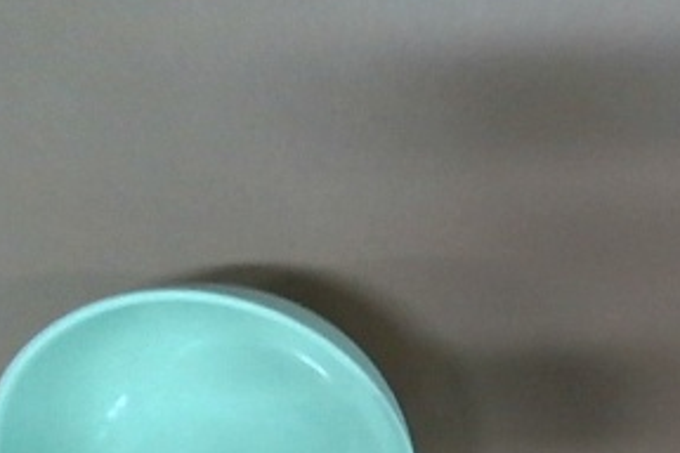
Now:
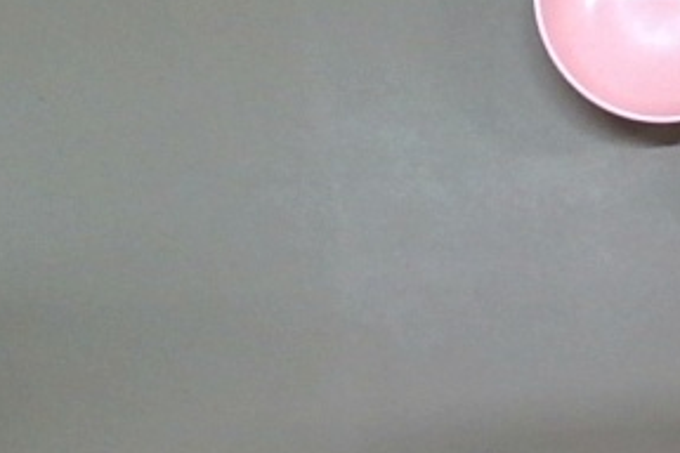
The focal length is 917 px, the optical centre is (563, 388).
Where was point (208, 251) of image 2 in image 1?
out of view
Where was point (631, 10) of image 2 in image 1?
out of view
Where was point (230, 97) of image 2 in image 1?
out of view
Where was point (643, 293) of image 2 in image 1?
out of view
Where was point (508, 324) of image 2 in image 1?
[501, 185]
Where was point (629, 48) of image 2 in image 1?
out of view
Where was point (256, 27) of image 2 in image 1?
out of view
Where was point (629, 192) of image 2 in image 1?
out of view
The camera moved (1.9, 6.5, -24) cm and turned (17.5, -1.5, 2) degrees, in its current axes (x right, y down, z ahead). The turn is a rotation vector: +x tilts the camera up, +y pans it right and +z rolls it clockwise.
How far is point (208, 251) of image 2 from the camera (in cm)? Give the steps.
Same point in image 1: out of view, so can't triangulate
Estimated depth ≈ 54.3 cm
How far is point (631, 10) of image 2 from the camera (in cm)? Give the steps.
Same point in image 1: out of view, so can't triangulate
Estimated depth ≈ 51.3 cm
